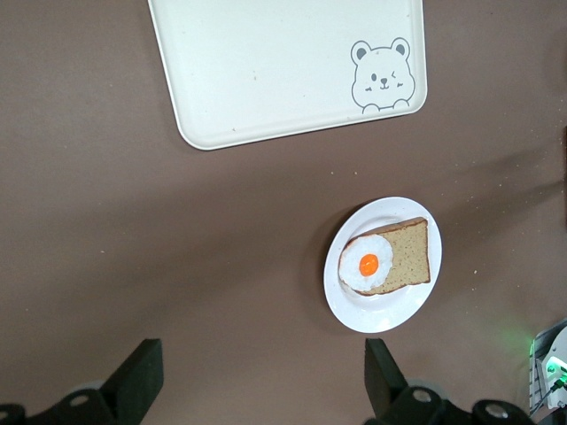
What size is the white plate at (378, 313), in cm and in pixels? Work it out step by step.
Real span ~ 22.2 cm
Opposite edges: (343, 323), (421, 206)
Apparent span = sqrt((421 - 343)**2 + (323 - 206)**2) = 141 px
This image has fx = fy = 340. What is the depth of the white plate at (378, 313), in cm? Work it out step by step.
Distance = focal length * real span / apparent span = 340 * 22.2 / 141 = 53.5 cm
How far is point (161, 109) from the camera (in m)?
0.403
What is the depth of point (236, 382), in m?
0.511
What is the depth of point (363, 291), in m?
0.542
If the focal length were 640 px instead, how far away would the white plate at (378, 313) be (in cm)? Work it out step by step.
Distance = focal length * real span / apparent span = 640 * 22.2 / 141 = 100.8 cm
